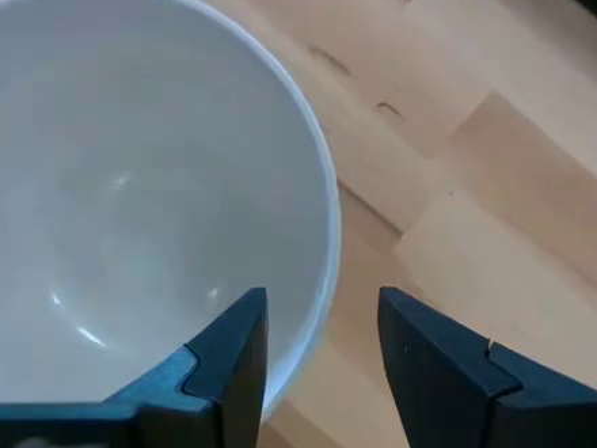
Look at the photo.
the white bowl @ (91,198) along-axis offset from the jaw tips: 0.09 m
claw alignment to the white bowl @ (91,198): Left by 0.10 m; up by 0.00 m
